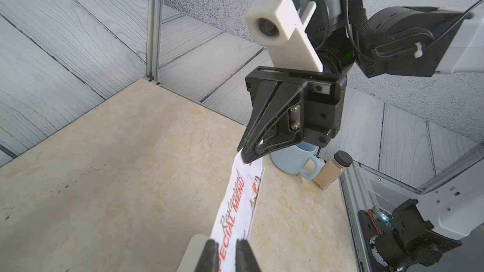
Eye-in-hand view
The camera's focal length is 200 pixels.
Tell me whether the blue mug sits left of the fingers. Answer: no
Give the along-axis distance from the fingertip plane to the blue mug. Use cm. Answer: 36.0 cm forward.
